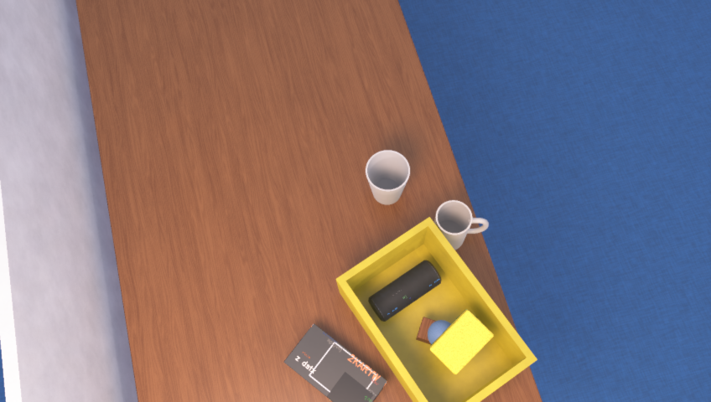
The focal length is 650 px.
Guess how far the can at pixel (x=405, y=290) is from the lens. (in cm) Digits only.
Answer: 118.1
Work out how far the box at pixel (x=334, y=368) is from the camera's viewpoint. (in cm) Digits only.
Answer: 115.5
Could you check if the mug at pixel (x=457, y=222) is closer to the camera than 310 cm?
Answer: yes
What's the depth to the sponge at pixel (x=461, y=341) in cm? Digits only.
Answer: 107.9
